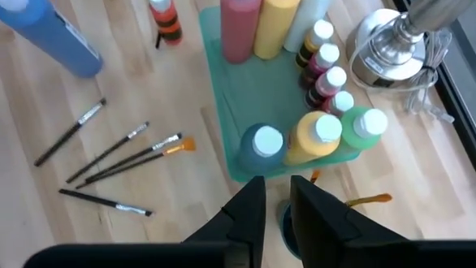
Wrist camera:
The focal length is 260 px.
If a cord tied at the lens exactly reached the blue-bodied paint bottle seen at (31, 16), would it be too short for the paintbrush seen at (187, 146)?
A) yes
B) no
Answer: A) yes
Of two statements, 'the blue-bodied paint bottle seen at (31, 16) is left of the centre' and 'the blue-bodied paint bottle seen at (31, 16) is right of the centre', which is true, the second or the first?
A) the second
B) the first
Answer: B) the first
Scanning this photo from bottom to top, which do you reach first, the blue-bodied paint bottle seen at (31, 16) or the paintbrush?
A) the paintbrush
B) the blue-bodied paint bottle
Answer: A) the paintbrush
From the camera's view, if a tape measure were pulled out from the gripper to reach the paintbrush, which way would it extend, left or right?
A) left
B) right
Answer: A) left
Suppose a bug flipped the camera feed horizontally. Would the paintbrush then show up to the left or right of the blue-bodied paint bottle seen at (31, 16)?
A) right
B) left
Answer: B) left
